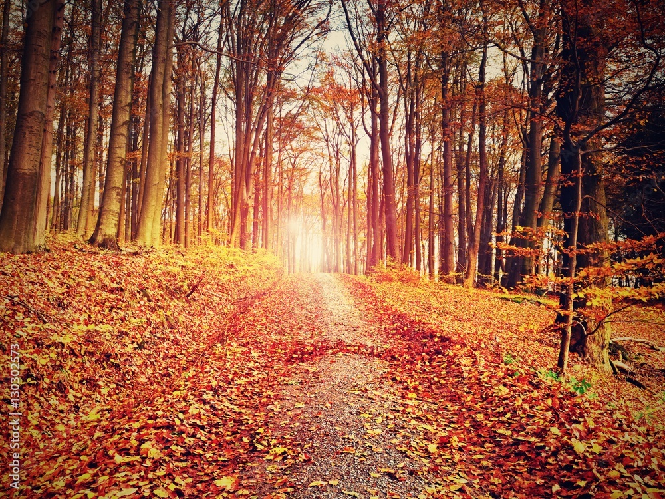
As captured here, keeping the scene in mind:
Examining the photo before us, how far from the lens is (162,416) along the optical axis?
4.16 meters

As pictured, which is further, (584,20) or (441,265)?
(441,265)

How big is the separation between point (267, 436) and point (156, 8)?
13580 mm

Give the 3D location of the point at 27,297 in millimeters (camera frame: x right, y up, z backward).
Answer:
(-5060, -800, -5211)

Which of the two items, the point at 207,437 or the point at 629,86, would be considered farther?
the point at 629,86

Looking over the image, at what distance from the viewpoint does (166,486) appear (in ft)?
10.5

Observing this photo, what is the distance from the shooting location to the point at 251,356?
22.1 ft

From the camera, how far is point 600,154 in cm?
732

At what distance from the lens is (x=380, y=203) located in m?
25.7

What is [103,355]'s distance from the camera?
5301 millimetres

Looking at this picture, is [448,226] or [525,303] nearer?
[525,303]

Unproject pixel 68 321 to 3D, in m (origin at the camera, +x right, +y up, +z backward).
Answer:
(-4.48, -1.22, -5.32)

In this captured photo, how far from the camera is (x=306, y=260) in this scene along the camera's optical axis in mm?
59250

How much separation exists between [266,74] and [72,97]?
11.7m

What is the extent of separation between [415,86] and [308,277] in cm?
1414

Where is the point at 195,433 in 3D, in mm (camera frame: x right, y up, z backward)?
(-1778, -2392, -4086)

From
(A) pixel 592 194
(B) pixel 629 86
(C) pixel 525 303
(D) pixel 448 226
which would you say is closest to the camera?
(A) pixel 592 194

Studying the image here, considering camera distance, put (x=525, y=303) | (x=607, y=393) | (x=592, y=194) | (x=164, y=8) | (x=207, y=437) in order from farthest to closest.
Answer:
(x=525, y=303), (x=164, y=8), (x=592, y=194), (x=607, y=393), (x=207, y=437)

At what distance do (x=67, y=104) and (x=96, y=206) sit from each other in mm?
9231

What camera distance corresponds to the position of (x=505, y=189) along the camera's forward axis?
28844mm

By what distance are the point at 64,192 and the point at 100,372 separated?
94.9 ft

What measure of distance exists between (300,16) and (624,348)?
21.4 metres

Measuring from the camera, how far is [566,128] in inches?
233
